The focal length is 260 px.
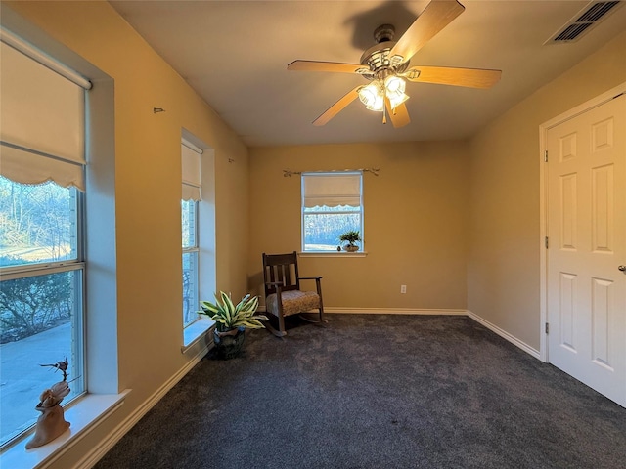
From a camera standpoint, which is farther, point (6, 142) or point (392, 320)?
point (392, 320)

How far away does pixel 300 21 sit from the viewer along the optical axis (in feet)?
5.07

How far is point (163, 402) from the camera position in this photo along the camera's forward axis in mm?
1775

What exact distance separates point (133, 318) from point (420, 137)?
3608mm

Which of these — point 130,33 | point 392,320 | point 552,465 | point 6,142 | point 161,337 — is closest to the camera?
point 6,142

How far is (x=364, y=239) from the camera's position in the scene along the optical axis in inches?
148

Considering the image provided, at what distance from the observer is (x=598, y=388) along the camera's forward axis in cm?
186

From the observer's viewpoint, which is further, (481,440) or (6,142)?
(481,440)

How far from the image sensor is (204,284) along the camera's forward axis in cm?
269

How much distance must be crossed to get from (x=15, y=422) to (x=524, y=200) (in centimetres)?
384

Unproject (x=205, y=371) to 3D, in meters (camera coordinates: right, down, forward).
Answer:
(-0.89, 1.14, 2.18)

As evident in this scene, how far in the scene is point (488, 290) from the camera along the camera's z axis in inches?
124

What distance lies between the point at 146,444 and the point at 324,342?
1672 millimetres

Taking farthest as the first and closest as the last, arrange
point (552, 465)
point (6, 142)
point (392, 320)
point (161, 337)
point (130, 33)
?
point (392, 320) → point (161, 337) → point (130, 33) → point (552, 465) → point (6, 142)

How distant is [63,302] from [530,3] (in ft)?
9.85

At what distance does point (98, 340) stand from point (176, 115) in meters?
1.64

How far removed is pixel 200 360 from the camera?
2361 millimetres

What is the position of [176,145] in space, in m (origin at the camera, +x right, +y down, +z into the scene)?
(-1.07, -0.70, 2.07)

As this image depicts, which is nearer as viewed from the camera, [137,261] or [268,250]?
[137,261]

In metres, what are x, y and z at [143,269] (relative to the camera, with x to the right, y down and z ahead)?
(-1.09, 0.22, 1.69)

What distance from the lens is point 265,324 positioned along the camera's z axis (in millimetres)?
3285

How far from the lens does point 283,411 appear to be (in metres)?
1.69

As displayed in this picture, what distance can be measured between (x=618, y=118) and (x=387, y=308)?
2.85 meters
